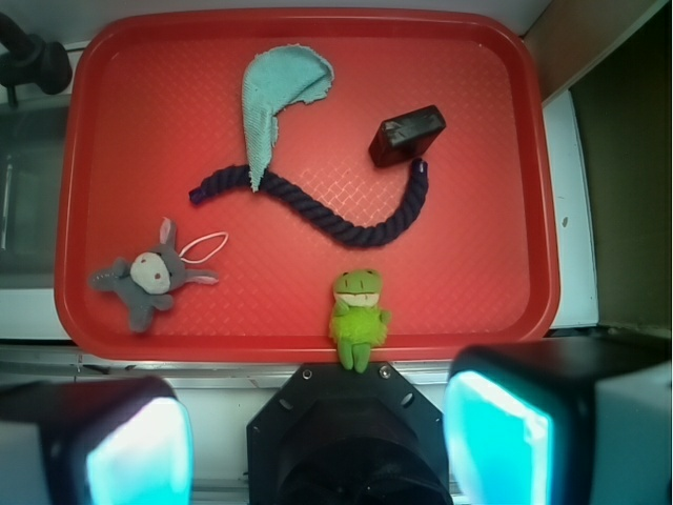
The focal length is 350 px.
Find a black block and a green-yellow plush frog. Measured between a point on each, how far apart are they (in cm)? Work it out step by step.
Black block: at (406, 135), depth ≈ 27.2 cm
Green-yellow plush frog: at (358, 315), depth ≈ 26.1 cm
Offset across the image ≈ 14.5 cm
Depth offset = 27.2 − 26.1 = 1.1 cm
Straight-line distance = √(offset across the image² + depth offset²) = √(14.5² + 1.1²) = 14.5 cm
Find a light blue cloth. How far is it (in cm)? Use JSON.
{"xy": [274, 99], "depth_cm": 30.0}
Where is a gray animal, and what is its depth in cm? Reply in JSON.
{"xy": [147, 280], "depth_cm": 24.1}
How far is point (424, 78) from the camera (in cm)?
31.9
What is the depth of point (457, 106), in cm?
31.7
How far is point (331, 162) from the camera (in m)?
0.306
